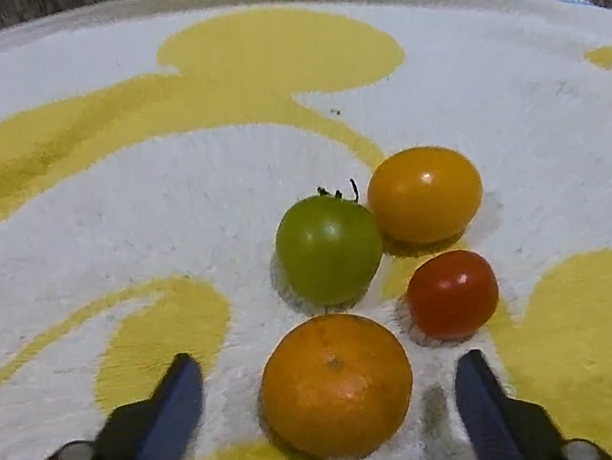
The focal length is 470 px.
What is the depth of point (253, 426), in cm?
12.7
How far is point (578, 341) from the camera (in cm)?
14.7
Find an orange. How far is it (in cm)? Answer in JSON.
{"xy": [335, 385], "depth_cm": 10.6}
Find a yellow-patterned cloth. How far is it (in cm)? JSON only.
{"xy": [603, 345], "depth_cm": 14.5}
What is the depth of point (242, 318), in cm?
15.2
